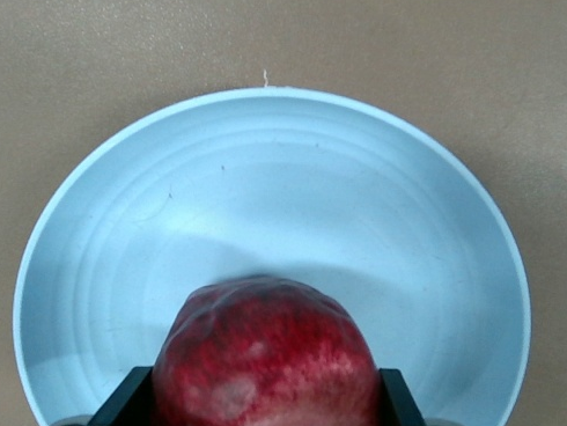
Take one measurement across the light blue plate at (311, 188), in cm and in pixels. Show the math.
Physical span ≈ 18.3 cm
Edge pixels: (26, 251), (524, 273)
Span in the image = √((524 - 26)² + (273 - 251)²) = 498 px
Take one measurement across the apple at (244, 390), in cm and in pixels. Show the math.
Physical span ≈ 6.7 cm
Edge pixels: (153, 390), (378, 390)
Span in the image = 378 - 153 = 225 px
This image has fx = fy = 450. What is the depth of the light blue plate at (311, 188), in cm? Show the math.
Distance = focal length × physical span / span in the image = 450 × 18.3 / 498 = 16.5 cm
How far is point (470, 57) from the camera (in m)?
0.172
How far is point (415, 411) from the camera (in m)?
0.124
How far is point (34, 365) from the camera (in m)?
0.175
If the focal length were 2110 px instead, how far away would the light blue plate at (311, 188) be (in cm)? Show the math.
Distance = focal length × physical span / span in the image = 2110 × 18.3 / 498 = 77.5 cm
